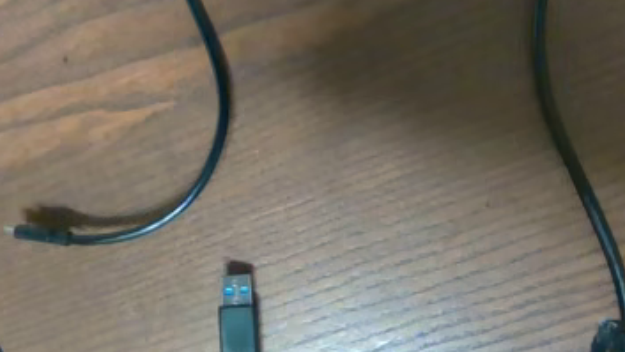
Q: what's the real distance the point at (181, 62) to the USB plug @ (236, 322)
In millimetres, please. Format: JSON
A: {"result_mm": 111}
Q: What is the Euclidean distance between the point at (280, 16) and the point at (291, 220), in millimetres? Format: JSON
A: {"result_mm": 83}
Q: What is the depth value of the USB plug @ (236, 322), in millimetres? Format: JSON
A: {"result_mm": 224}
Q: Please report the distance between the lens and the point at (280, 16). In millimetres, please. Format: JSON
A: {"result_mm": 235}
